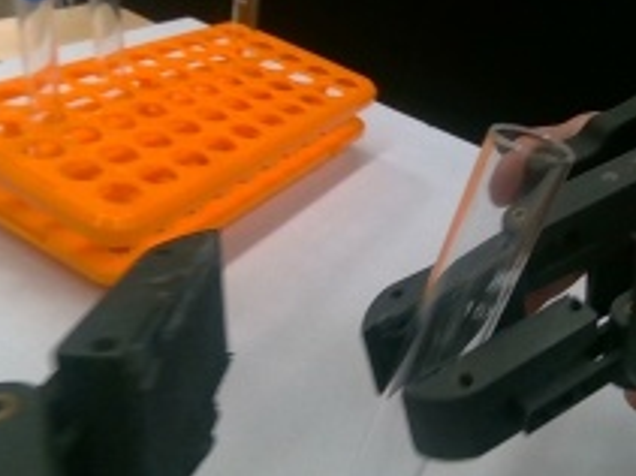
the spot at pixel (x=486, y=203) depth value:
4.2 in
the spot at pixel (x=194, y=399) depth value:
3.5 in
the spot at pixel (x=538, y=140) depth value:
4.2 in
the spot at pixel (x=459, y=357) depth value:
4.7 in
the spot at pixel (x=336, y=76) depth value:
17.1 in
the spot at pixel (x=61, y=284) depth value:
11.8 in
